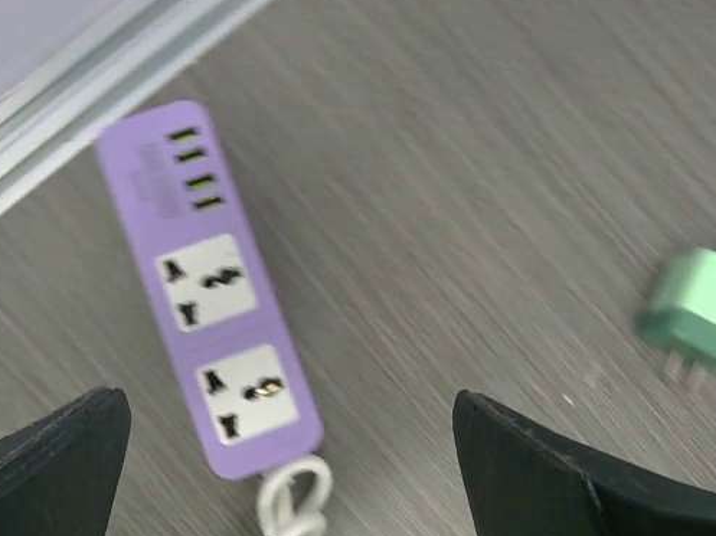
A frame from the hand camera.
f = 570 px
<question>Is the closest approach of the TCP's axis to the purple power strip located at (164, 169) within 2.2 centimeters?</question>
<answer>No</answer>
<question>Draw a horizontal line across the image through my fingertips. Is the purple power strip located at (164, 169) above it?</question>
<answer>Yes</answer>
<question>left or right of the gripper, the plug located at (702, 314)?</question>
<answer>right</answer>
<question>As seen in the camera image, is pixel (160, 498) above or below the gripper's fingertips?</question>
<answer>Below</answer>
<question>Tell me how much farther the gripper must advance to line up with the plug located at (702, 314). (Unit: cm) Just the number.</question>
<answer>9</answer>
